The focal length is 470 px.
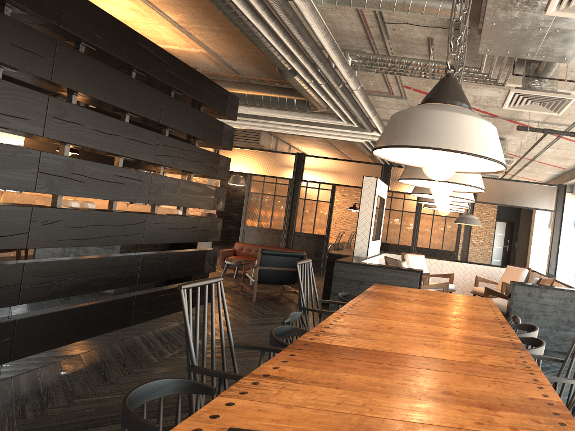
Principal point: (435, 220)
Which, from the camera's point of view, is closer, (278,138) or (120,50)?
(120,50)

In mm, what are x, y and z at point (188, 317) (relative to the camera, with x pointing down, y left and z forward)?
(409, 1036, 1964)

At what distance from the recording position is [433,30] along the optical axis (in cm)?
404

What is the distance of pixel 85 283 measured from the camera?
12.3 ft

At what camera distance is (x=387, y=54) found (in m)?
4.77

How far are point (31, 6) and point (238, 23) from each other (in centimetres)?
125

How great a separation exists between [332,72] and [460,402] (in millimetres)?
3583

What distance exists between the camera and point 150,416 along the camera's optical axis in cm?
293

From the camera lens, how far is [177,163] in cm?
480

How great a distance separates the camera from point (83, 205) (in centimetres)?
407

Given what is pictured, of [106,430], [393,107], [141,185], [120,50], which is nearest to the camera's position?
[106,430]

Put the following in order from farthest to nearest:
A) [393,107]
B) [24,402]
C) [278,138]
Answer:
[278,138] > [393,107] > [24,402]

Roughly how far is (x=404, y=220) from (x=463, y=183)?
32.1ft

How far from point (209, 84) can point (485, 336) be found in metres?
4.33

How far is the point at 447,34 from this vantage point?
4100 mm

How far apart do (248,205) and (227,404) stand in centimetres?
1102

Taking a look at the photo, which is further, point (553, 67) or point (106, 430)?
point (553, 67)

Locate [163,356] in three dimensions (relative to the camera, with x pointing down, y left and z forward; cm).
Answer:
(119, 236, 406)

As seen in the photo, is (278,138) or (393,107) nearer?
(393,107)

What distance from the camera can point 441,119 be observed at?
1097 mm

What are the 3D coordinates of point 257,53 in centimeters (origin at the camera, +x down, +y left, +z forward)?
(-187, 200, 523)

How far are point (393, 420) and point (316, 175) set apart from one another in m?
9.59

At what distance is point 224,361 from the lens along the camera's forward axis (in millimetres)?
2196
